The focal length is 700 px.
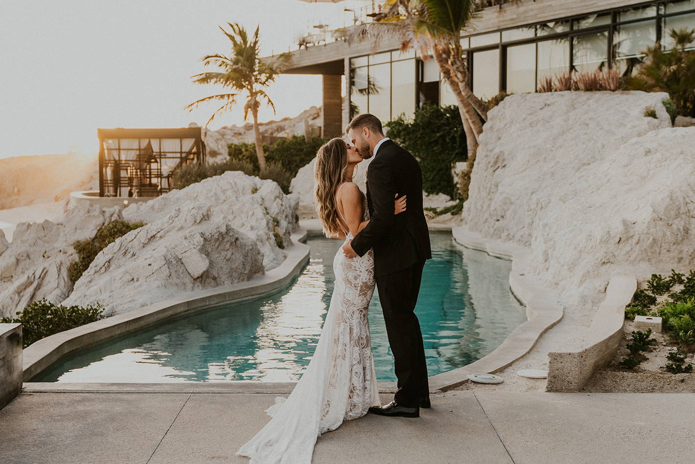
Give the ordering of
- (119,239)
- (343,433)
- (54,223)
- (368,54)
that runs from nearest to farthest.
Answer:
(343,433)
(119,239)
(54,223)
(368,54)

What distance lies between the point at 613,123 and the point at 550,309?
9848 mm

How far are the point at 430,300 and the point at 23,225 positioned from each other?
1009 centimetres

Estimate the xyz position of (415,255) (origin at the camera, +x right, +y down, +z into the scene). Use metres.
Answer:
(0.45, 0.15, 4.60)

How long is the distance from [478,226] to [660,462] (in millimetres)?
15733

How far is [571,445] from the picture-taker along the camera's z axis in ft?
13.8

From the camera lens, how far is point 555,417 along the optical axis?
4.70 m

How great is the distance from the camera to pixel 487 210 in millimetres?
19311

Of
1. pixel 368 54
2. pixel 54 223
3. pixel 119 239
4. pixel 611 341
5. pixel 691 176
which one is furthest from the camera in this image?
pixel 368 54

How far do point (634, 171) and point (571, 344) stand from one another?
6.74 metres

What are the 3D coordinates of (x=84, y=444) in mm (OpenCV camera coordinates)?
(-1577, 1270, 4213)

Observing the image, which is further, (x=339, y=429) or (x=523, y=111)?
(x=523, y=111)

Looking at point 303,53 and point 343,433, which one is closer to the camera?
point 343,433

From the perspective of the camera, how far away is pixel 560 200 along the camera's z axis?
13231mm

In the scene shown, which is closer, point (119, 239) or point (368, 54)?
point (119, 239)

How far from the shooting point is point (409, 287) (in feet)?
15.3

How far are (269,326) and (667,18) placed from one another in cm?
1884

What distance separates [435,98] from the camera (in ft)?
105

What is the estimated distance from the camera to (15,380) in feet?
16.5

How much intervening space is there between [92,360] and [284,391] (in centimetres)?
349

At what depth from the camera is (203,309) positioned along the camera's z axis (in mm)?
10490

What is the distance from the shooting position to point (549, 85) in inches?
841

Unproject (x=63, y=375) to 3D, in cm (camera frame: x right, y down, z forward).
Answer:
(-292, 148, 725)
